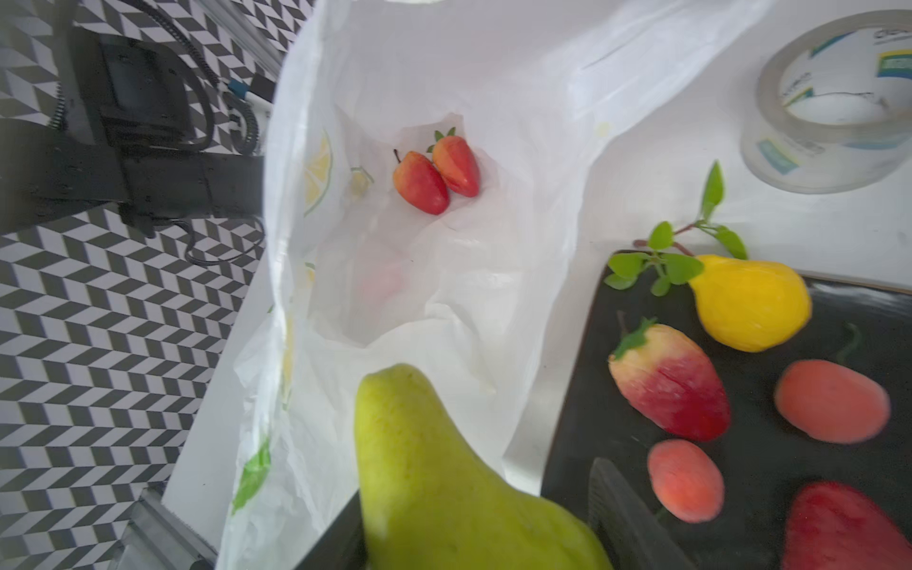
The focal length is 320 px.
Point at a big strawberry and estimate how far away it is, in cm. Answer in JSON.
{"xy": [663, 373], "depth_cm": 19.6}
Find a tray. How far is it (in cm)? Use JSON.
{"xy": [767, 458], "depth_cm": 19.0}
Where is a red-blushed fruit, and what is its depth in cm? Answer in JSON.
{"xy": [840, 533], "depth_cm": 15.9}
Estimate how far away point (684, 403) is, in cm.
19.4
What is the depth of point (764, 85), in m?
0.229
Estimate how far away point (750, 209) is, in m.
0.246
